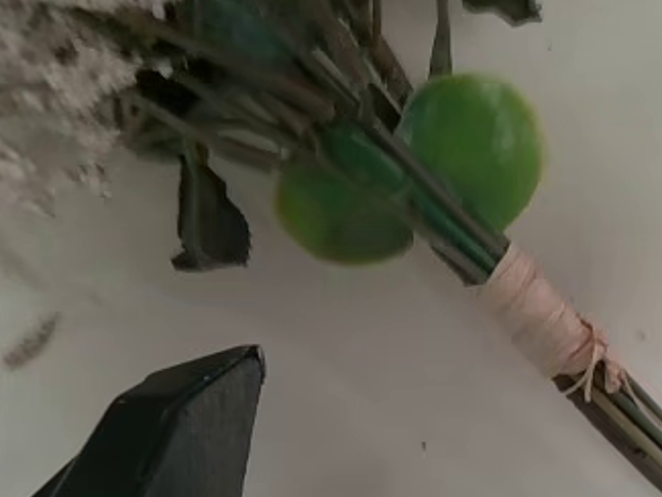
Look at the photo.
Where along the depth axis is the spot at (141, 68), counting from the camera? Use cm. about 12.4 cm
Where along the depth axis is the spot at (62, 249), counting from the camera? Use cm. about 15.7 cm
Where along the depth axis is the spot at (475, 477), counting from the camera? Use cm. about 14.3 cm
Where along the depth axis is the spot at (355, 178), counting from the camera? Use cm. about 12.8 cm
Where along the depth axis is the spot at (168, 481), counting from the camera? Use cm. about 7.3 cm
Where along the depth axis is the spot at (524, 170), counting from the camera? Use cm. about 12.8 cm
